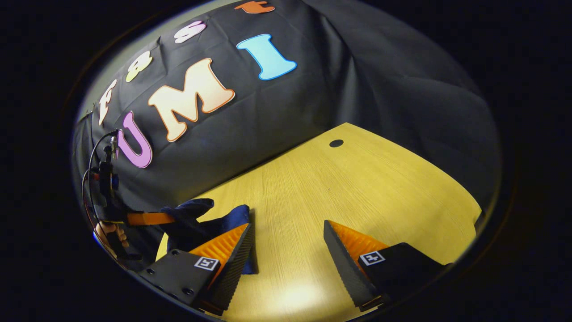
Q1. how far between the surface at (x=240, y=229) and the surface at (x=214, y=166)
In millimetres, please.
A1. About 563 millimetres.

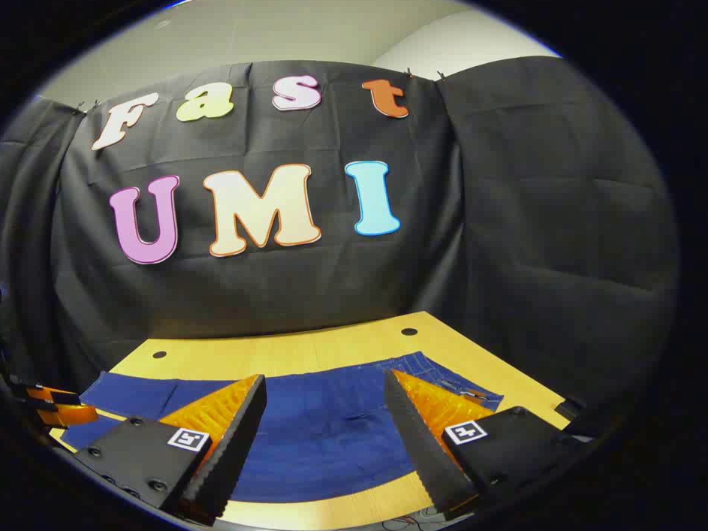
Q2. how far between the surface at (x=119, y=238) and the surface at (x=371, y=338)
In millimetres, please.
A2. About 1002 millimetres.

